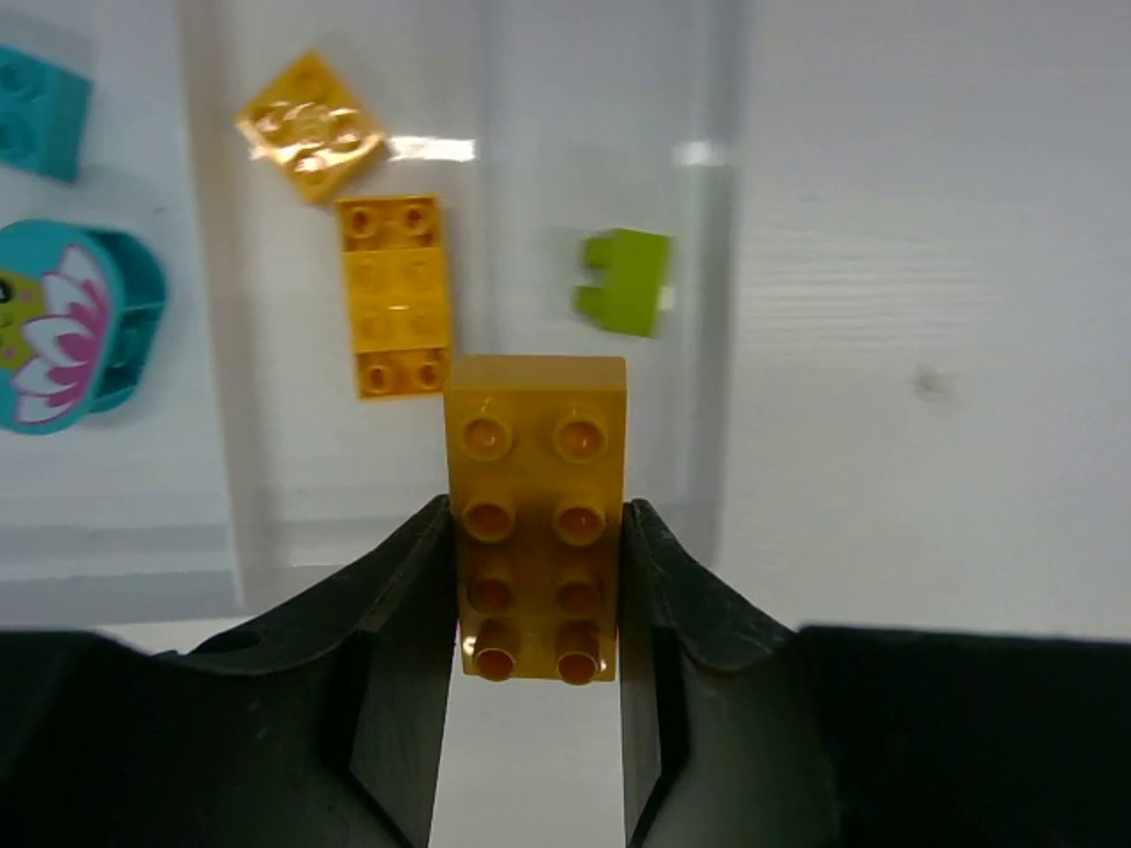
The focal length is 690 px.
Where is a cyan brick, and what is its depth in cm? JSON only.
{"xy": [39, 110], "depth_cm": 19.3}
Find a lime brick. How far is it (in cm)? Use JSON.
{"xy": [624, 280], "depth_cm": 21.5}
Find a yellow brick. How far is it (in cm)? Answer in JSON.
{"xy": [394, 295], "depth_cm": 21.7}
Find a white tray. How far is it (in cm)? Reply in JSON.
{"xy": [531, 195], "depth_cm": 23.4}
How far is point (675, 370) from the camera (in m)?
0.257
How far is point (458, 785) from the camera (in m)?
0.291
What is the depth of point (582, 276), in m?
0.243
